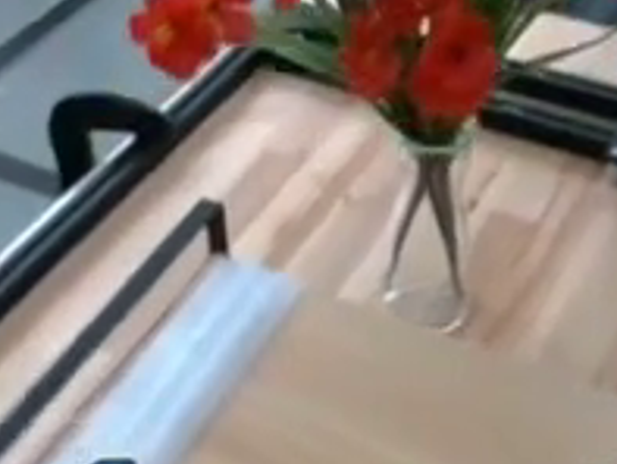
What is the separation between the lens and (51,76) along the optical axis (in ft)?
8.122

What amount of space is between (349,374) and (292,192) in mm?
330

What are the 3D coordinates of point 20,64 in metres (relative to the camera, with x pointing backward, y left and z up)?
(-2.516, 0.705, 0.404)

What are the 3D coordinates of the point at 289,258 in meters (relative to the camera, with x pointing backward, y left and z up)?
(-0.698, 0.013, -0.020)

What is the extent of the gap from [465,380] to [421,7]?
163 millimetres

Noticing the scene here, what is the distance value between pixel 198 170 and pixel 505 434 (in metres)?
0.421

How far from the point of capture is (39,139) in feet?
7.481

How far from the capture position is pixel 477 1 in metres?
0.477

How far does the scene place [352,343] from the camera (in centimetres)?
44.9

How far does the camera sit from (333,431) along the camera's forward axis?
1.353 feet

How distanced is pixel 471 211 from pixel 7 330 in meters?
0.330

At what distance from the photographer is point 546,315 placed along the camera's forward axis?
2.136ft

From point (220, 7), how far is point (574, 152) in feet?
1.404

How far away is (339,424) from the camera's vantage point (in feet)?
1.358

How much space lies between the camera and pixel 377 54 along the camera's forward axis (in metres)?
0.461

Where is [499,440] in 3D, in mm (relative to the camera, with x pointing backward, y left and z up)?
(-406, -77, -85)

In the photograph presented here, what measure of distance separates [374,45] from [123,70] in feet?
6.915

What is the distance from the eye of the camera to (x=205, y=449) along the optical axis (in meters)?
0.407
